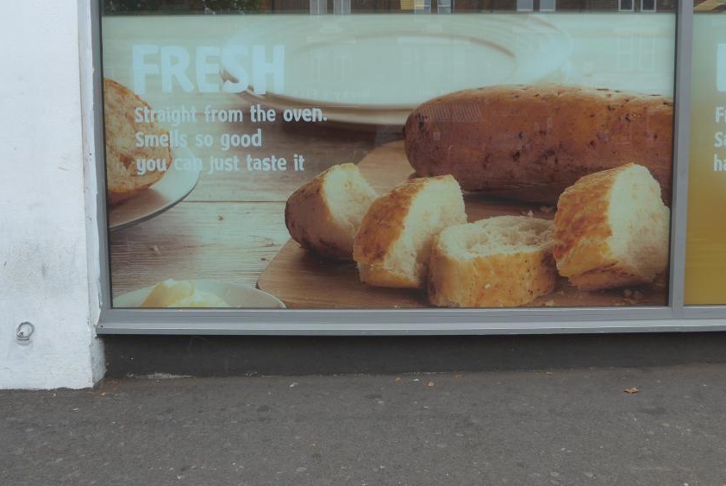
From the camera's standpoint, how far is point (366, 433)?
394 centimetres

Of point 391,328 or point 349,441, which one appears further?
point 391,328

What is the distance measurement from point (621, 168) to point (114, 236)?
3307mm

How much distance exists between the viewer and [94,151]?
4.55 meters

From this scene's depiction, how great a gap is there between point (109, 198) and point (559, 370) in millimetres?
3153

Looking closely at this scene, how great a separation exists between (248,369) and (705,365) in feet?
10.1

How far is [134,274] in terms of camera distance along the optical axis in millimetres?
4762

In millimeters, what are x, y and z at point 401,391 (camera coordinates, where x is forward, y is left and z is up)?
(4526, -240, -925)

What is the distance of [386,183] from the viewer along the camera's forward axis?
4724 mm

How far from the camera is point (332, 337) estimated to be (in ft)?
15.7

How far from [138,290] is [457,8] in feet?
9.01

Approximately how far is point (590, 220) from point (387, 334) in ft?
4.89

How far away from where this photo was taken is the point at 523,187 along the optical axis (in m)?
4.69

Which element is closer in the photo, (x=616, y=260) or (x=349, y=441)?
(x=349, y=441)

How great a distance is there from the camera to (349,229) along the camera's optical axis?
473cm

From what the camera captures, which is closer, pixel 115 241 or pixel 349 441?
pixel 349 441

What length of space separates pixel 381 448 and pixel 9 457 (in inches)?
75.1

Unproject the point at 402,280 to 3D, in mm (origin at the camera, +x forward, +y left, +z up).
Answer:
(4701, -255, -246)

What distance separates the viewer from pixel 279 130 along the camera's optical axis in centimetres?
467

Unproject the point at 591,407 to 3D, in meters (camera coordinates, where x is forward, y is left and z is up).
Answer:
(4.21, -1.33, -0.96)

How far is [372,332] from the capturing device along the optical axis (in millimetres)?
4652
